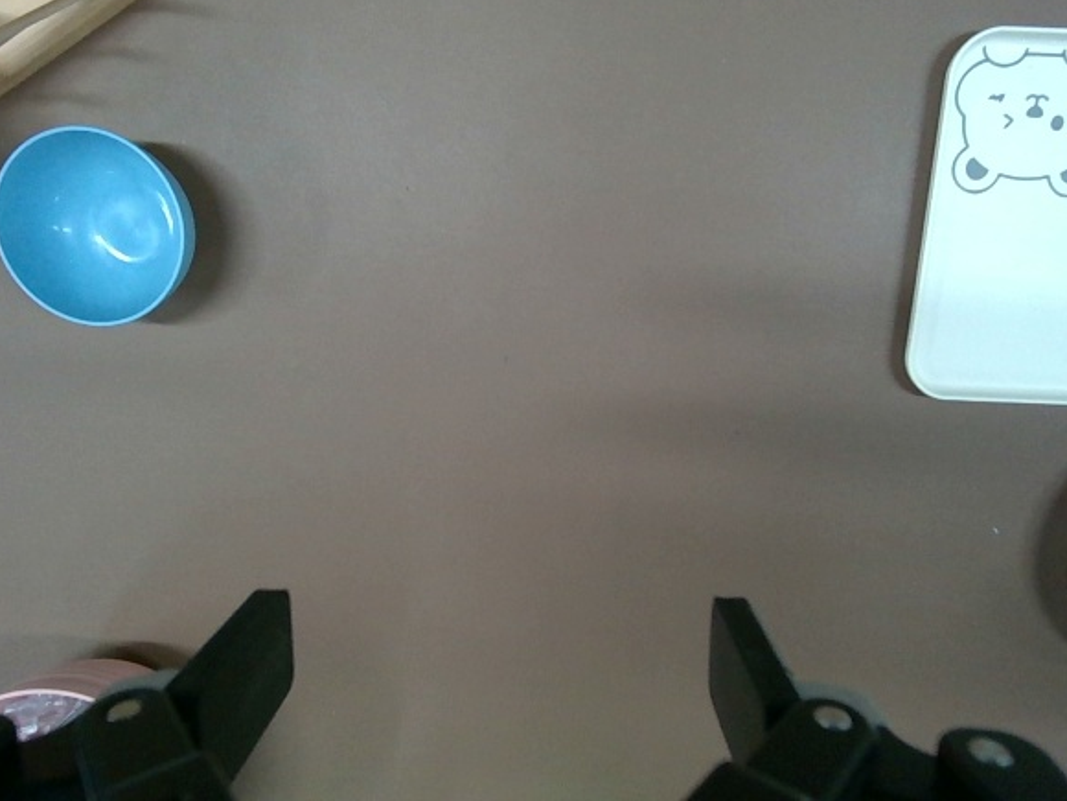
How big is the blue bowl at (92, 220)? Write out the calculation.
Actual size: about 12.9 cm
Opposite edges: (24, 290), (153, 161)
Apparent size = sqrt((153 - 24)^2 + (290 - 161)^2) = 182 px
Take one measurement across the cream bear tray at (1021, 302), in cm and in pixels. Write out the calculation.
Actual size: about 27.1 cm
Opposite edges: (1018, 28), (1018, 400)
Apparent size = 400 - 28 = 372 px
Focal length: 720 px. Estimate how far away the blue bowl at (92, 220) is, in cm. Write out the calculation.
Depth = focal length * actual size / apparent size = 720 * 12.9 / 182 = 51.0 cm
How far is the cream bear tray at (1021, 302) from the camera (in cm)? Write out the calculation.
Depth = focal length * actual size / apparent size = 720 * 27.1 / 372 = 52.5 cm
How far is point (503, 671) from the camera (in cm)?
60.7
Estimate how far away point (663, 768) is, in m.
0.622
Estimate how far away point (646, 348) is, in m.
0.551
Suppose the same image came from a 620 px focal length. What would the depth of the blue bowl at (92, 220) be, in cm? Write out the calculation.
Depth = focal length * actual size / apparent size = 620 * 12.9 / 182 = 43.9 cm
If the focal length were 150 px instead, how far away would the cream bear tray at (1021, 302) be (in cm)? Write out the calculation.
Depth = focal length * actual size / apparent size = 150 * 27.1 / 372 = 10.9 cm
